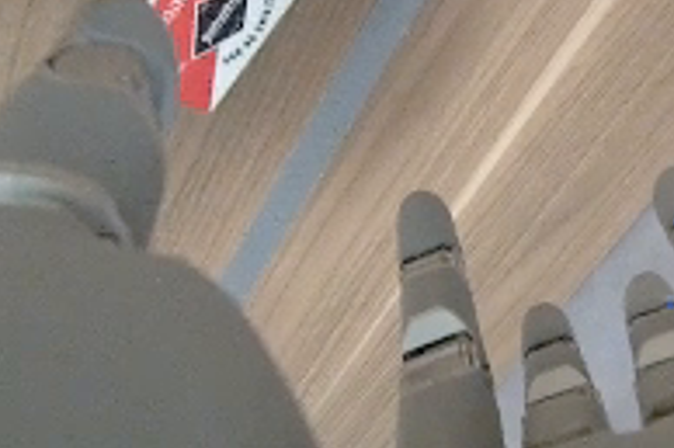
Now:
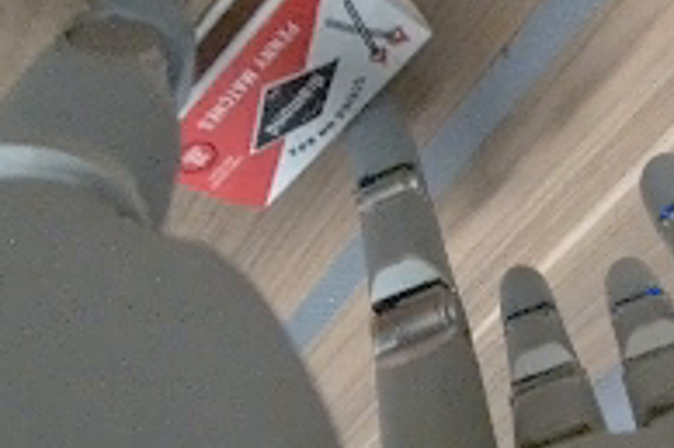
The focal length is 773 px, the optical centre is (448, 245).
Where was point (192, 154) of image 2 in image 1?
hidden
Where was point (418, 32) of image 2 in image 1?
out of view
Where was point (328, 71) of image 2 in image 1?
out of view
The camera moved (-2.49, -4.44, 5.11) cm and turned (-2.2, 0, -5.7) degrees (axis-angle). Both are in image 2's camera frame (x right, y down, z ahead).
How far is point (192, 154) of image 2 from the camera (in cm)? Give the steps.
Match in image 1: hidden, so can't triangulate
Estimated depth ≈ 15.2 cm
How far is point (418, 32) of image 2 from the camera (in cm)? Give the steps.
Match in image 1: out of view, so can't triangulate
Estimated depth ≈ 16.0 cm
